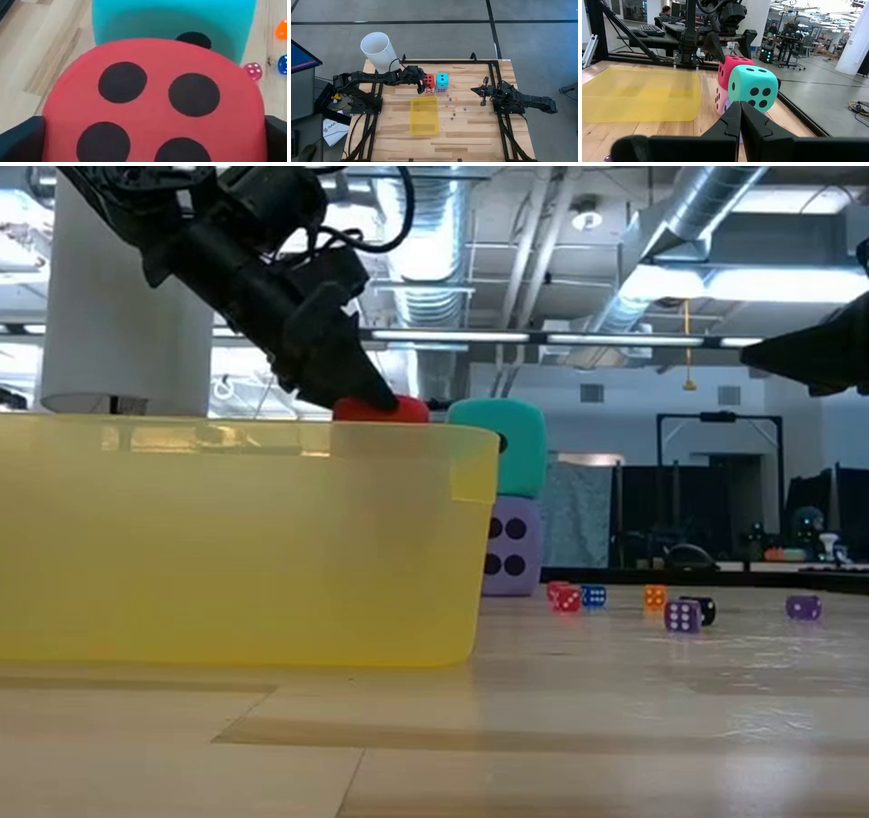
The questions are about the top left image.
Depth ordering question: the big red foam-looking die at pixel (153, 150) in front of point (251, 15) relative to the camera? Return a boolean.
True
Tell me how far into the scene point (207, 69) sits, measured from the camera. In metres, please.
0.104m.
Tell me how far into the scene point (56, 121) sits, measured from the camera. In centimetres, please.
9.7cm.
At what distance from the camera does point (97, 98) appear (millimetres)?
About 99mm.
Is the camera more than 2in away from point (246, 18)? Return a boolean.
True
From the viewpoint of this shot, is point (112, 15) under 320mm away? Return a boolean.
True
